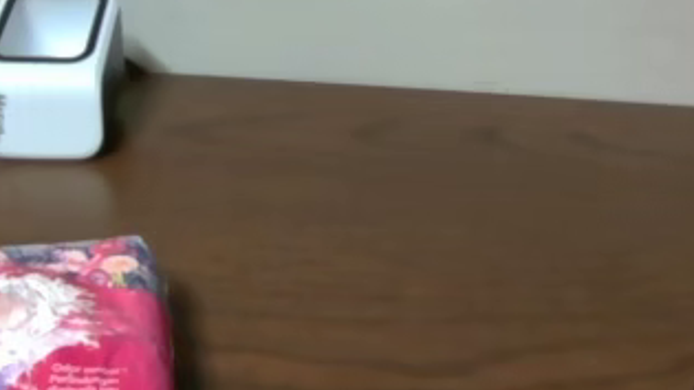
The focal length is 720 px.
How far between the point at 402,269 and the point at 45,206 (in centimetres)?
22.0

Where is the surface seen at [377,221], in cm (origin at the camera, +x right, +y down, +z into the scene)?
(1.8, 1.6, 43.6)

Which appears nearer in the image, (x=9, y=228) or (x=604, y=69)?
(x=9, y=228)

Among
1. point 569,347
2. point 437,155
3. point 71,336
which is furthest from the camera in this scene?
point 437,155

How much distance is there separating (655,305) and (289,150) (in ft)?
0.831

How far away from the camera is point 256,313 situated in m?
0.358

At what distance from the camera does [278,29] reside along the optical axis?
1.943ft

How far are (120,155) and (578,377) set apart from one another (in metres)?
0.324

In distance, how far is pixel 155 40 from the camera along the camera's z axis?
23.63 inches

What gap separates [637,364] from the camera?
13.62 inches

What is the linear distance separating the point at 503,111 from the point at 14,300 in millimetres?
421

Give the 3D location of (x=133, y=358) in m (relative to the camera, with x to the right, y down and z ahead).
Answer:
(-0.076, 0.058, 0.249)

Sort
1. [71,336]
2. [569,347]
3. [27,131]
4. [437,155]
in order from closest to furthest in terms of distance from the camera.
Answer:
[71,336] < [569,347] < [27,131] < [437,155]

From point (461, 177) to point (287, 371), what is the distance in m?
0.215

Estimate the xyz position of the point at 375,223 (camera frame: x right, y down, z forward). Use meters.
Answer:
(0.017, 0.017, 0.436)

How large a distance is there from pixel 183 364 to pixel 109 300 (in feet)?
0.221

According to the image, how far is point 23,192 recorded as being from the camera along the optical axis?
441 mm

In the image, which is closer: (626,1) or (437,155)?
(437,155)

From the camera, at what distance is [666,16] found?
57.6 cm

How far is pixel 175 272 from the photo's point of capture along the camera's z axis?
38.3cm

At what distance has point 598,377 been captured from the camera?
1.105ft

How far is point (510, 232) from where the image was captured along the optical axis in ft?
1.429

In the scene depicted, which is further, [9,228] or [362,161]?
[362,161]
